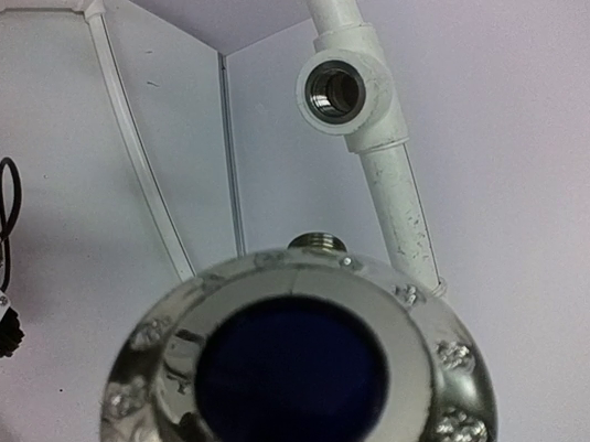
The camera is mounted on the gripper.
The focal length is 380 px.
How far off is the spot at pixel (210,93) from the spot at pixel (42,149)?
A: 31.5 inches
B: 62.5 inches
C: 15.8 inches
Answer:
C: 15.8 inches
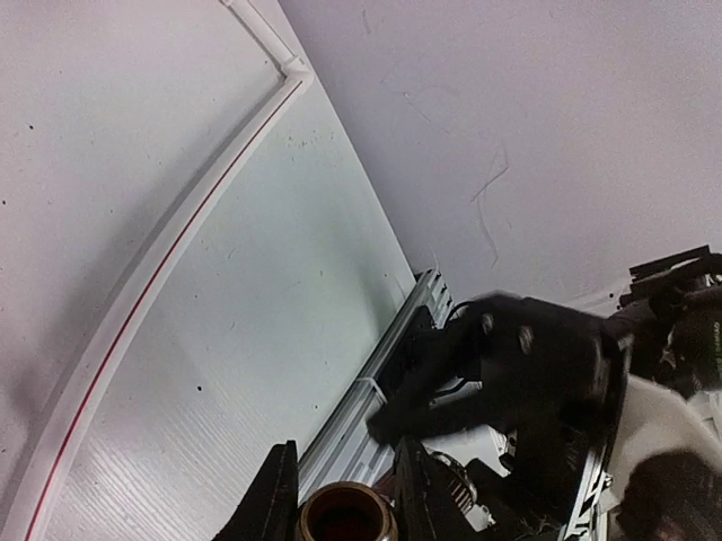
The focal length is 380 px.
How far off is the spot at pixel (293,28) from the spot at pixel (228,428)?
A: 51.7 inches
B: 25.1 inches
Answer:
B: 25.1 inches
